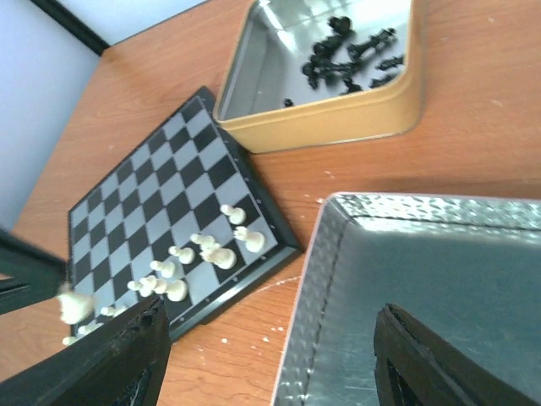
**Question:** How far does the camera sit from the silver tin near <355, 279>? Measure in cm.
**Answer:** 24.2 centimeters.

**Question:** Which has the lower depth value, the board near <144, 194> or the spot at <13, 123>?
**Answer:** The board near <144, 194>.

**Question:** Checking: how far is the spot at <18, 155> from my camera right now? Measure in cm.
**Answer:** 66.6 centimeters.

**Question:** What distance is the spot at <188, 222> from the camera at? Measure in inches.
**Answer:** 13.4 inches.

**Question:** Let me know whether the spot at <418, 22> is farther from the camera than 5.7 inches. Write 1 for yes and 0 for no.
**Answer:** 1

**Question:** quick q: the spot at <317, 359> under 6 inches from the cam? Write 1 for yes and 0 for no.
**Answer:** 0

